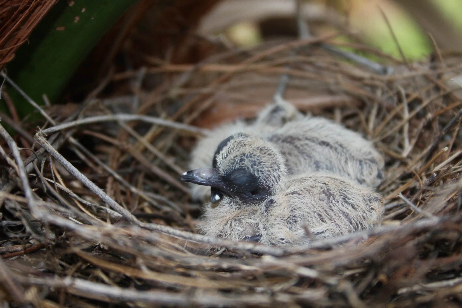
How far is the twig near (164, 297) from where the picture was taken, in mm? Just the number. 131
How far is the thin stick near (151, 226) from where the picture was taken, in mm? Just the number. 159
Give me the width of the twig near (164, 297), please. Give it in mm. Just the number. 3
